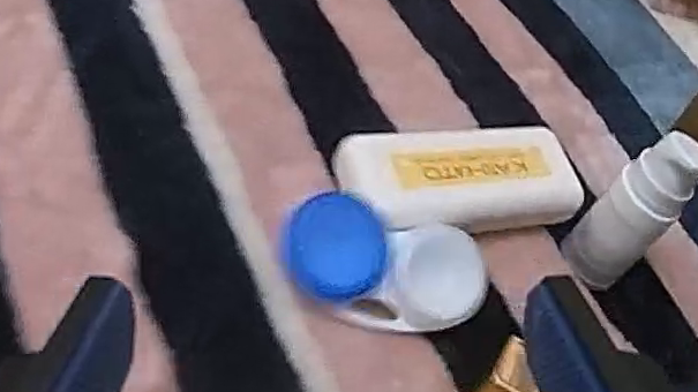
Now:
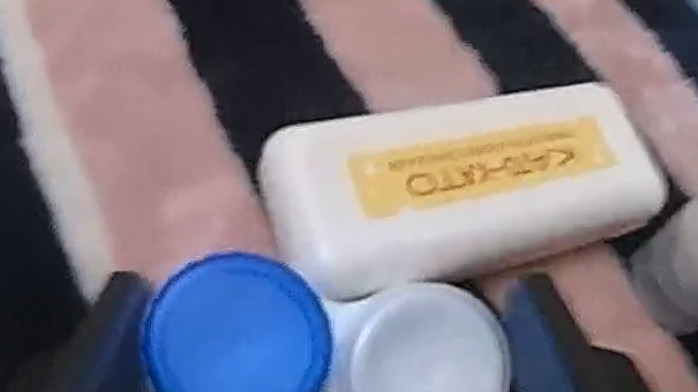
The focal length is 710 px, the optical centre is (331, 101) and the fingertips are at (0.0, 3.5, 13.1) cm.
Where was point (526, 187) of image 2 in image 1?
[495, 182]
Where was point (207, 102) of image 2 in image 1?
[300, 118]
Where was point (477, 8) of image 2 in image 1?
[469, 77]
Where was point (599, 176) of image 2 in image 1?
[540, 181]
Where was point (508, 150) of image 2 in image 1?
[484, 160]
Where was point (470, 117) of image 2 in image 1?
[462, 139]
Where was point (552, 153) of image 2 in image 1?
[511, 164]
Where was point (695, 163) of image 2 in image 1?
[606, 180]
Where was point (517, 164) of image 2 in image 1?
[490, 168]
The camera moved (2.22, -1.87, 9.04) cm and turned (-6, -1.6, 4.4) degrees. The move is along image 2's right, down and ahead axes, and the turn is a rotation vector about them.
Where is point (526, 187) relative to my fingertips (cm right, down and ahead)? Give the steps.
Same point in image 1: (495, 182)
Lens distortion: small
Corrected for the turn = (495, 182) rotated by (6, 1.6, -4.4) degrees = (518, 94)
Parallax in y = 94 - 187 = -93 px
Pixels from centre = 94 - 101 = -7 px
Depth = (focal length × move down - pixels from centre × move ahead) / parallax = (710 × (-1.87) - (-7) × 9.04) / (-93) = (-1327.7 - (-63.28)) / (-93) = -1264.42 / (-93) = 13.6 cm
Right of the camera = (x - centre x) × depth / focal length = (526 - 331) × 13.6 / 710 = 3.7 cm
Down from the camera = (y - centre y) × depth / focal length = (187 - 101) × 13.6 / 710 = 1.6 cm
From the fingertips = (right, down, depth) - fingertips = (3.7, 1.6, 13.6) - (0.0, 3.5, 13.1) = (3.7, -1.9, 0.5) cm
Would the fingertips close on that exact spot? maybe
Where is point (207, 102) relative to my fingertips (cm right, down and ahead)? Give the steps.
Same point in image 1: (300, 118)
Lens distortion: small
Corrected for the turn = (300, 118) rotated by (6, 1.6, -4.4) degrees = (318, 45)
Parallax in x = 318 - 207 = 111 px
Pixels from centre = 318 - 331 = -13 px
Depth = (focal length × move right - pixels from centre × move ahead) / parallax = (710 × 2.22 - (-13) × 9.04) / 111 = (1576.2 - (-117.52)) / 111 = 1693.72 / 111 = 15.3 cm
Right of the camera = (x - centre x) × depth / focal length = (207 - 331) × 15.3 / 710 = -2.7 cm
Down from the camera = (y - centre y) × depth / focal length = (102 - 101) × 15.3 / 710 = 0.0 cm
From the fingertips = (right, down, depth) - fingertips = (-2.7, 0.0, 15.3) - (0.0, 3.5, 13.1) = (-2.7, -3.5, 2.2) cm
Would the fingertips close on that exact spot? no
